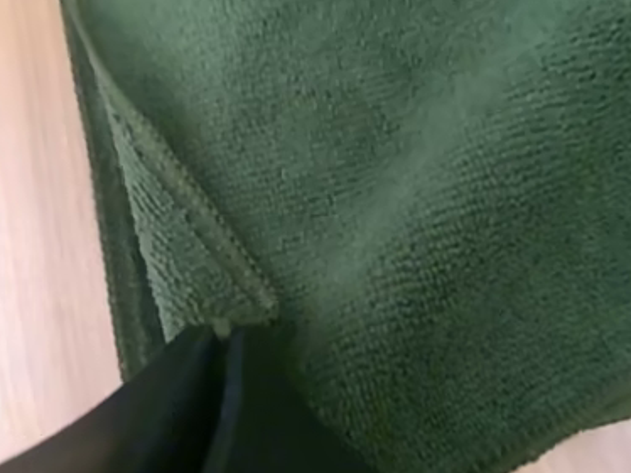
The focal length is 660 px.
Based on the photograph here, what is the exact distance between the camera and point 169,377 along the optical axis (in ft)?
0.314

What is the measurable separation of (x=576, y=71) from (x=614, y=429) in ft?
0.288

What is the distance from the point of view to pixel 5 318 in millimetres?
200

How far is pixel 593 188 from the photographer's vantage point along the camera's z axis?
5.65 inches

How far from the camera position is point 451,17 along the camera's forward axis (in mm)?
161

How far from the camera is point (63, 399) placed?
0.196 metres

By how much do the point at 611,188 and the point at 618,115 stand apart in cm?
1.6

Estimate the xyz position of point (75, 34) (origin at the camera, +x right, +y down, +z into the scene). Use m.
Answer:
(-0.072, -0.060, 0.190)

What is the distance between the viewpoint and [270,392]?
95 millimetres

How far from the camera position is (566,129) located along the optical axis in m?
0.142

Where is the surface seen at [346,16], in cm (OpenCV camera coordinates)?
(0.8, -5.6, 16.3)

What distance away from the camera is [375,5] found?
0.163m

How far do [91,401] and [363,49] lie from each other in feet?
0.416

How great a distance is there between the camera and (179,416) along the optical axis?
0.085 m

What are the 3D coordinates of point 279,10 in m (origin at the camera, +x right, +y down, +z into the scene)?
(-0.009, -0.058, 0.164)
